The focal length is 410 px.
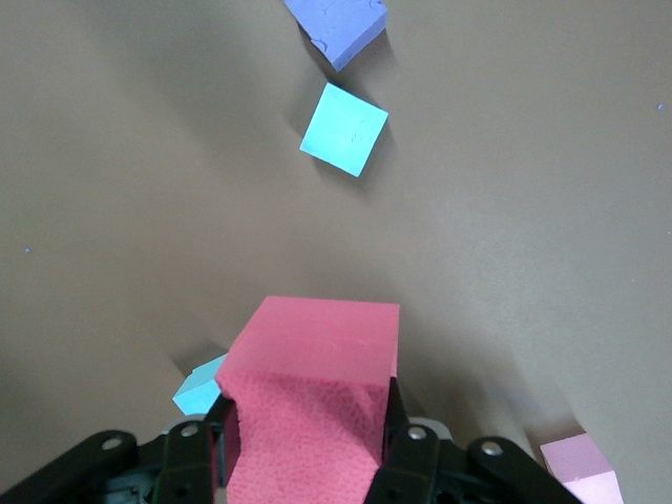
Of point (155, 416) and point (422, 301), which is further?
point (155, 416)

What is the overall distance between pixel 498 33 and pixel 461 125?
86 millimetres

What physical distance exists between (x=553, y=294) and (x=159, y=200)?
0.45 meters

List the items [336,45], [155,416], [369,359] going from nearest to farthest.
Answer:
[369,359] → [336,45] → [155,416]

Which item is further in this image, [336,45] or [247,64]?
[247,64]

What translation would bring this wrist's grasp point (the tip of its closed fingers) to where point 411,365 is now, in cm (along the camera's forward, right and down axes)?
(32.4, 9.6, 6.9)

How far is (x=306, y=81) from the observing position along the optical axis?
400mm

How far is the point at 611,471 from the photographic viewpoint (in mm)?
446

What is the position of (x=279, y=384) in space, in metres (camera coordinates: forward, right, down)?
(0.128, -0.019, 0.040)

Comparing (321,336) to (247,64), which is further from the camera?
(247,64)

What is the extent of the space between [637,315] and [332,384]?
468mm

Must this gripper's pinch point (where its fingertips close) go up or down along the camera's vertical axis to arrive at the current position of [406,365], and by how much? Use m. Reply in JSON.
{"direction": "down", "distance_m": 0.069}

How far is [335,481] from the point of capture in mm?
133

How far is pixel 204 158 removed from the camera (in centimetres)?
42.9

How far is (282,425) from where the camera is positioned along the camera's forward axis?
131 mm

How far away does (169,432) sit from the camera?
11.5cm

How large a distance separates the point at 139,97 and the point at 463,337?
43.8 cm

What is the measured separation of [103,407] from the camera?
54.3cm

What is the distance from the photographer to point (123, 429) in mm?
551

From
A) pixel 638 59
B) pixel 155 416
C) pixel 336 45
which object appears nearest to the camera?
pixel 336 45

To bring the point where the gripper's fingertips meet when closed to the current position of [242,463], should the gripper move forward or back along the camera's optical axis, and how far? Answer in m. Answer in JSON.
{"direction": "back", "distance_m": 0.027}

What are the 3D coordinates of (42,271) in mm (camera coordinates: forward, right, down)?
(486, -357, 18)

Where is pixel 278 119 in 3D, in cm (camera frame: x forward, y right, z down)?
(41.2, -6.1, -13.9)

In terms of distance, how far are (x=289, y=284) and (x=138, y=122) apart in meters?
0.23

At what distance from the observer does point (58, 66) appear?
41.1 cm

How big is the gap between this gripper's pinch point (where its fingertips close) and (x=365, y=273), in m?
0.30

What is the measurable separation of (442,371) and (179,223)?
0.35 metres
